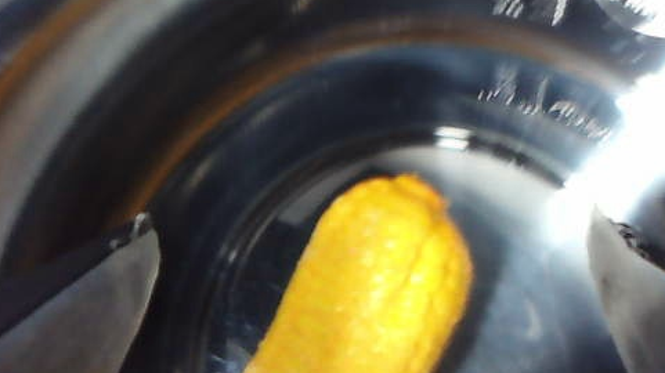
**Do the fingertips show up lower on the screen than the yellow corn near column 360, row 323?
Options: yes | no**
no

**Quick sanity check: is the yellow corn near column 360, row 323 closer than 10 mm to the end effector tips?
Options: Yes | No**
No

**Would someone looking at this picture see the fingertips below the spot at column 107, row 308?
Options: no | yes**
no

